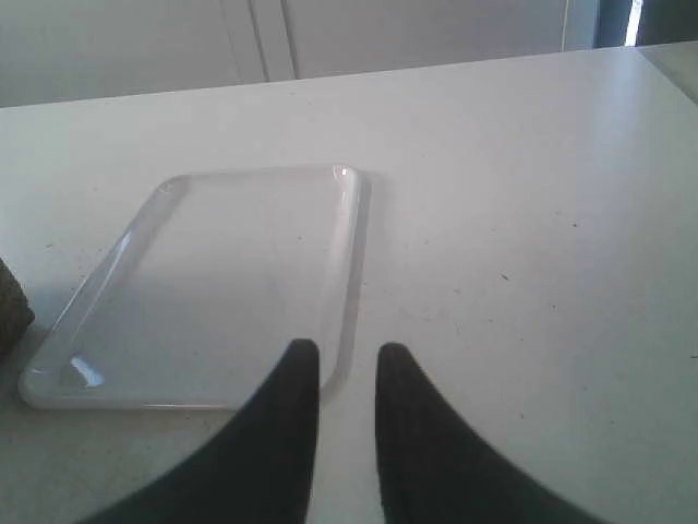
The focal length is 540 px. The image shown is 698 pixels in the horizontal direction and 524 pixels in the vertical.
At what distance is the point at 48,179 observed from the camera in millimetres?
589

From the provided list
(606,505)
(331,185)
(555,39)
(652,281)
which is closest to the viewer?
(606,505)

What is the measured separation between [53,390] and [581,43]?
0.66 m

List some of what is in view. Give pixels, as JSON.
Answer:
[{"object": "basket", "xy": [12, 307]}]

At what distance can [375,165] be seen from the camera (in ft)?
1.65

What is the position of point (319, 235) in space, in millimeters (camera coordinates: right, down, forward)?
(-23, -3, 423)

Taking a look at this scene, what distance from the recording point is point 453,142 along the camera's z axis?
51.4cm

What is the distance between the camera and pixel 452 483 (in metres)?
0.07

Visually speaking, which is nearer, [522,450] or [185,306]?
[522,450]

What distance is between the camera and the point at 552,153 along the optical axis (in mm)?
468

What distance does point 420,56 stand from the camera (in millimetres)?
699

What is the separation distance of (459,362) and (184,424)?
0.16 m

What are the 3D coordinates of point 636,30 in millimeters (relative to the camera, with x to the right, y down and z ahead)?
(342, -248, 644)

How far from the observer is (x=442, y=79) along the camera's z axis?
648mm

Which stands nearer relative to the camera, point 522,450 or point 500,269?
point 522,450

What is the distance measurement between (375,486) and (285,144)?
0.39m

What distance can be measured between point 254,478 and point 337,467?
21.3 cm

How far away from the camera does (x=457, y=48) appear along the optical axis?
68.7cm
